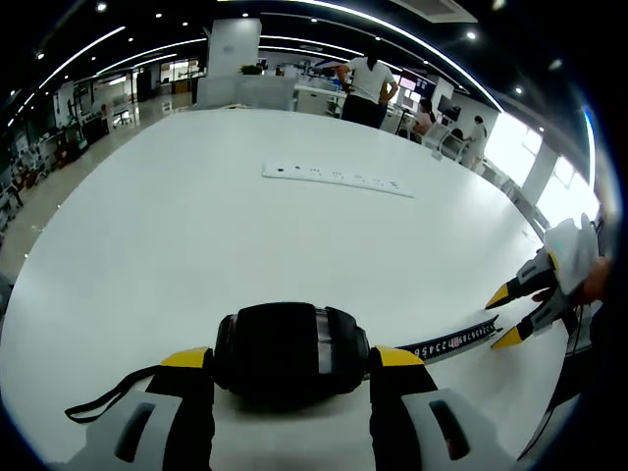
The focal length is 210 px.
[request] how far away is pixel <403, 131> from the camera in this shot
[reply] about 274.2 cm
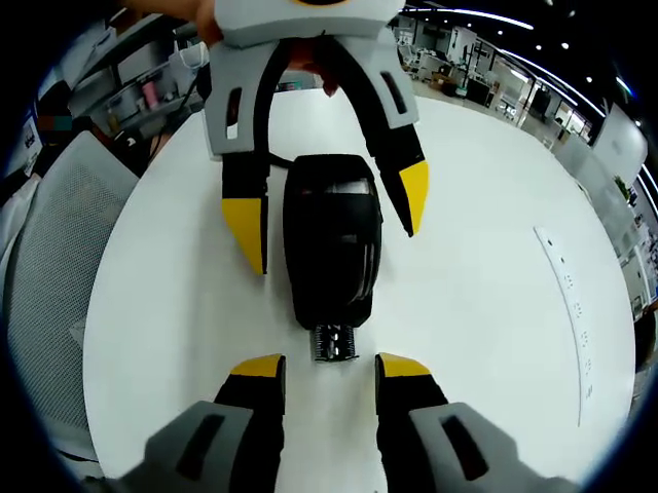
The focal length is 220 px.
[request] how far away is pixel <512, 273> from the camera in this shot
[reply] about 16.2 cm
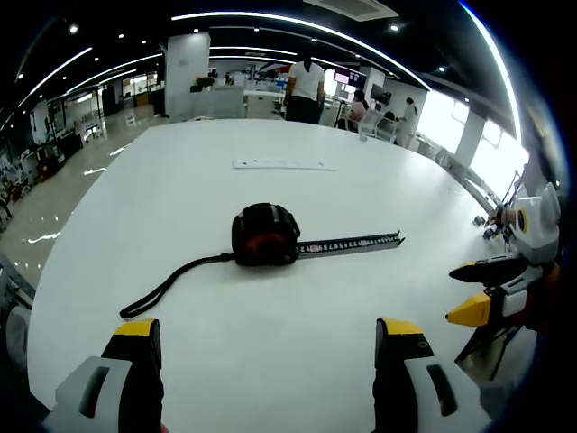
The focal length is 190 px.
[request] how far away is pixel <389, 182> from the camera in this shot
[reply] about 56.4 cm
